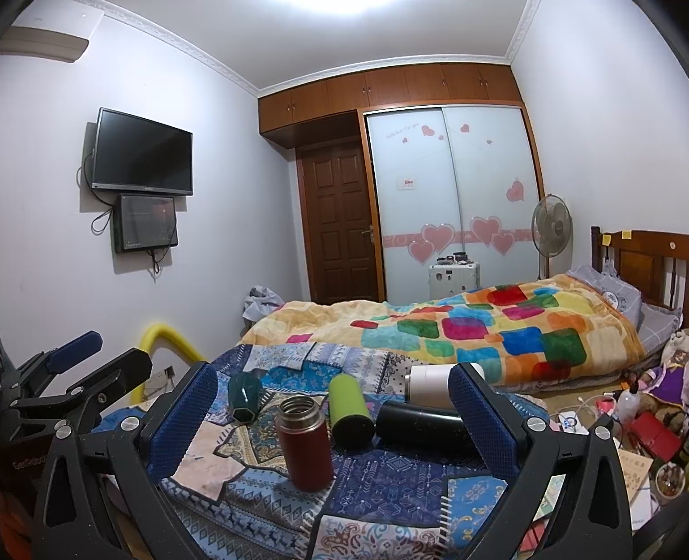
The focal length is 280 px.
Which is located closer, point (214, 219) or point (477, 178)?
point (214, 219)

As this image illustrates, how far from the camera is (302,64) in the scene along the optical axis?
1955mm

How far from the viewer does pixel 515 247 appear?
201.2 cm

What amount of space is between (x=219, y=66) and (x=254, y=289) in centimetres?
198.9

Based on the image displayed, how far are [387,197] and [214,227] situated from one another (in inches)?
55.90

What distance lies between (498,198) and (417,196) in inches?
28.34

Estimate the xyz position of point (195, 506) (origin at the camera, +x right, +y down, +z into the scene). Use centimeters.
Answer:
(-19.6, 30.3, 23.5)

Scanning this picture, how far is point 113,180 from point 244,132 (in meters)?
1.536

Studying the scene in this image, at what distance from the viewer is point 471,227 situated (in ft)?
6.930

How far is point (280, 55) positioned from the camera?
1.751 metres

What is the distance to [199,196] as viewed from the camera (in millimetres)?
1646

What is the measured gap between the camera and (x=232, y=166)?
2.010 m

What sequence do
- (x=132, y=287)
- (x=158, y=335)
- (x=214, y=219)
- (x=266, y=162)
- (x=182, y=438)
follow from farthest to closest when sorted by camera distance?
1. (x=266, y=162)
2. (x=214, y=219)
3. (x=158, y=335)
4. (x=132, y=287)
5. (x=182, y=438)

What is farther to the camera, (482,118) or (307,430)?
(482,118)

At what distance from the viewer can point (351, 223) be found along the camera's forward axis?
2.999m

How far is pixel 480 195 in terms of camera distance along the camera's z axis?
2.047 metres

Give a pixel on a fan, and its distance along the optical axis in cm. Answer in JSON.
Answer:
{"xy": [553, 228], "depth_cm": 145.9}

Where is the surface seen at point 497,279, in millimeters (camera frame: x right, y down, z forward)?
(1293, -10, 2094)
